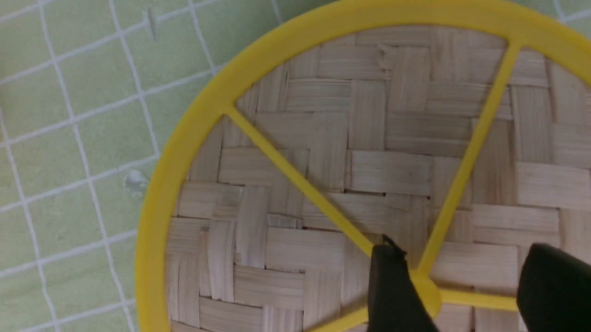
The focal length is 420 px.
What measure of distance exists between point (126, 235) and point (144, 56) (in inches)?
4.31

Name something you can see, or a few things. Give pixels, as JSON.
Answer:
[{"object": "knob", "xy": [422, 287]}, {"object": "lid", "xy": [369, 138]}]

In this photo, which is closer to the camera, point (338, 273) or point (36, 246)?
point (338, 273)

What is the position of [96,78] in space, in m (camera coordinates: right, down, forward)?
(-0.123, -0.057, 0.257)

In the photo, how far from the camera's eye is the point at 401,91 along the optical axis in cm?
18.5

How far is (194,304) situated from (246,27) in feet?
0.51

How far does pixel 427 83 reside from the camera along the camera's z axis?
18.3cm

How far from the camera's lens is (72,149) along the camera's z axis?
258 millimetres

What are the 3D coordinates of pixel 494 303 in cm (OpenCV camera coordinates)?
(7.8, 5.3, 16.7)

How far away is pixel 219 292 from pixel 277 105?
8.8cm

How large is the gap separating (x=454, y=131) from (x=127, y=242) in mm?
194

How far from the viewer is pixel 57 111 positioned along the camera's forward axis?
0.26 meters

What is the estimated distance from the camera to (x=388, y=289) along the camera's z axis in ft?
0.30

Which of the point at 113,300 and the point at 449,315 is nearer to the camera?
the point at 449,315

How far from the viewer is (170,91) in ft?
0.82

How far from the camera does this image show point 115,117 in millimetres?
255

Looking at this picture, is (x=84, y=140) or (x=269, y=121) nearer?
(x=269, y=121)

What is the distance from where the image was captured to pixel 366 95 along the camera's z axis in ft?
0.61
